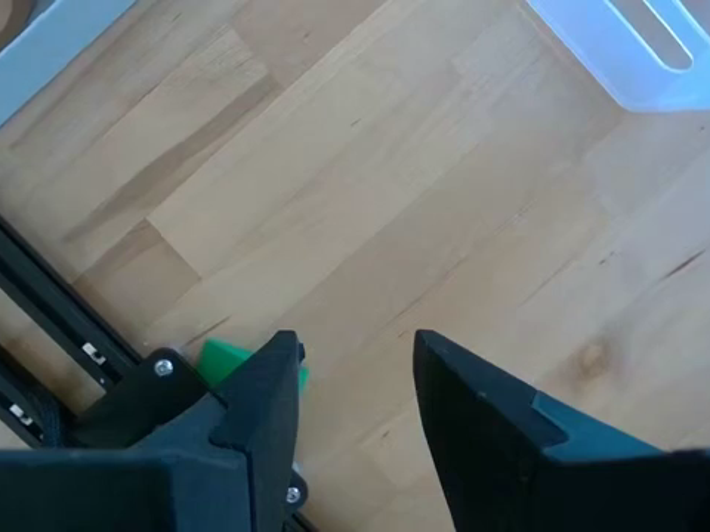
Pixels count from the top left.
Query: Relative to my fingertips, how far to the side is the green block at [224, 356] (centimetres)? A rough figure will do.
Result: 6cm left.
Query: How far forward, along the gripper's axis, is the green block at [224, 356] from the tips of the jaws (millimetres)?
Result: 149mm.
